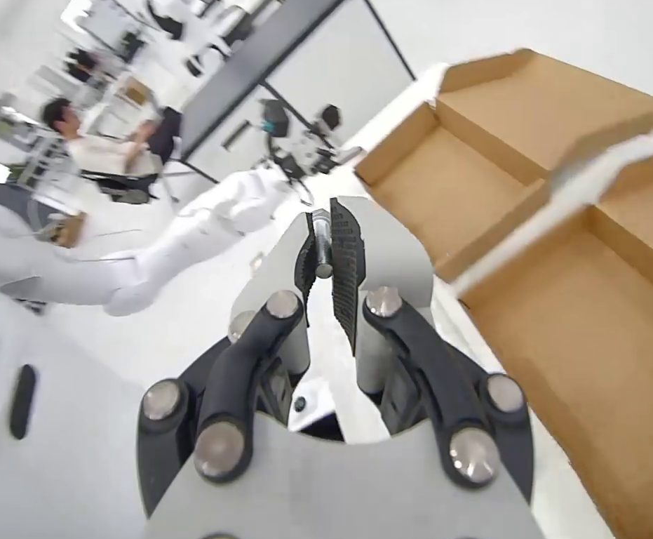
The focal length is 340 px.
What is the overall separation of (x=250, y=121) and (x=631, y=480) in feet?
3.645

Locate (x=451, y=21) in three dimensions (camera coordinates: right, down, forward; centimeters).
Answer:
(73.3, -148.6, 177.9)

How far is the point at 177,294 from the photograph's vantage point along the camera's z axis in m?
2.686

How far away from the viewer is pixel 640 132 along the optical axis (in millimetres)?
452

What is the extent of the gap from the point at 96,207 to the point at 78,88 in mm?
1720

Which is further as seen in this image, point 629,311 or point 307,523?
point 629,311

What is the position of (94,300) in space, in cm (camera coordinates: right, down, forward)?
(-42.1, 5.3, 64.5)

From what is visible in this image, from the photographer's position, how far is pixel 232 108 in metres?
0.969

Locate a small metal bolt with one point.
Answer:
(322, 247)

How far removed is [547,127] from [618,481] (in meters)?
0.500

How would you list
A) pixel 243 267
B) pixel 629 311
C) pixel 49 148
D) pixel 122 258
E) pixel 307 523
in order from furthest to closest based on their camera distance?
pixel 49 148 → pixel 243 267 → pixel 122 258 → pixel 629 311 → pixel 307 523

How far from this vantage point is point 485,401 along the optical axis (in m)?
0.072

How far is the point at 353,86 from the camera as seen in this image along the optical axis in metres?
0.995

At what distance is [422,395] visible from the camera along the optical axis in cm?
7.3

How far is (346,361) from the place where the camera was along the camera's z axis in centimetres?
63.2

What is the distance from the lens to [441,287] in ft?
1.855

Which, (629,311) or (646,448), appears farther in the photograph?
(629,311)

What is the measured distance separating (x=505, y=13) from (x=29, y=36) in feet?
21.538
